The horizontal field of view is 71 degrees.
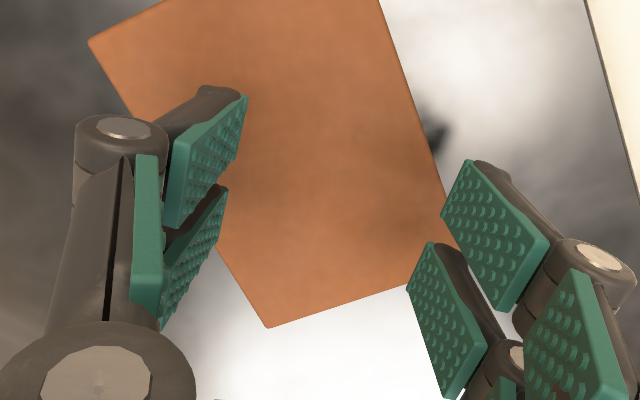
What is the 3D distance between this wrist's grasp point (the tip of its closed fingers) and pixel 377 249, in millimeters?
50

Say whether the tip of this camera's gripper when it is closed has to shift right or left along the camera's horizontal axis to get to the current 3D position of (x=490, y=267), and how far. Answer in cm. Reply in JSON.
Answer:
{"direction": "right", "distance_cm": 3.7}

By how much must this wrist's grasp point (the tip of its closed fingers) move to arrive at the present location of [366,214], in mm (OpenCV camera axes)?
(13, -1, 38)

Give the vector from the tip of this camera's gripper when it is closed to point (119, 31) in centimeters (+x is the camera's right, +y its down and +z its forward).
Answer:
(-6.7, -5.9, 1.1)

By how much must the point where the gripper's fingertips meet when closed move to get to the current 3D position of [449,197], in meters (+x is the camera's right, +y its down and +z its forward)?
(0.035, -0.007, 0.008)

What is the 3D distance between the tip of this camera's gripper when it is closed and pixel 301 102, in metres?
0.045

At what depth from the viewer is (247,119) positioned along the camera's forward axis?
0.152 meters

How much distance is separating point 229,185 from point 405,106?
6.8cm

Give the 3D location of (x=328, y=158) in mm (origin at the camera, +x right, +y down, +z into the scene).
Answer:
(3, -15, 157)

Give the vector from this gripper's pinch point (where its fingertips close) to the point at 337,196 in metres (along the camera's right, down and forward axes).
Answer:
(0.002, -0.008, 0.035)

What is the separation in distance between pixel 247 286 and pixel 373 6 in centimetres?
11.5

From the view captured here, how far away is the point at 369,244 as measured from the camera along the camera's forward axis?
173mm

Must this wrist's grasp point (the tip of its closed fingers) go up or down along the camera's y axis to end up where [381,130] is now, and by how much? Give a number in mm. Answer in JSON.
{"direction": "up", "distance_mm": 30}

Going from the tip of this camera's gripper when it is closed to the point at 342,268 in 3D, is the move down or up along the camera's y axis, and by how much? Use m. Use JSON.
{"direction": "down", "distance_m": 0.021}

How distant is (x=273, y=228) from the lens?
0.170 meters

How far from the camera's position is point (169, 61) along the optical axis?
0.471 feet

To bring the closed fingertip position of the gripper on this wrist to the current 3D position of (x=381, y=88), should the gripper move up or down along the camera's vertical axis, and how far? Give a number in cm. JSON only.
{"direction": "up", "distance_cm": 4.3}

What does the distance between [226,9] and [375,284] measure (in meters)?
0.114

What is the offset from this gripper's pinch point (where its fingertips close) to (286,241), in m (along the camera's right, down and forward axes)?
(-0.017, 0.010, 0.044)

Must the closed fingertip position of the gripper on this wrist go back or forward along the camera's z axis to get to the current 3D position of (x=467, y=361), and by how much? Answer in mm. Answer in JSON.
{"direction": "back", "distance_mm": 20}
